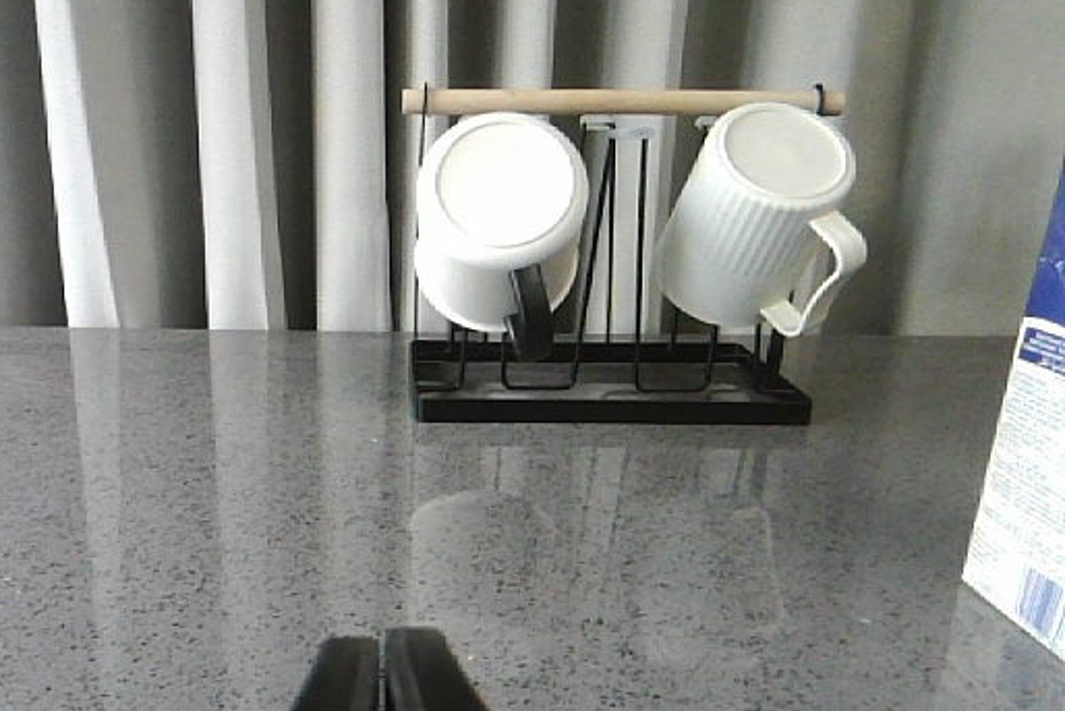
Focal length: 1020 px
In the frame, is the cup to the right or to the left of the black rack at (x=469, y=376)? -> right
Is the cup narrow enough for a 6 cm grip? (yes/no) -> no
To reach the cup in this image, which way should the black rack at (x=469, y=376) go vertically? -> up
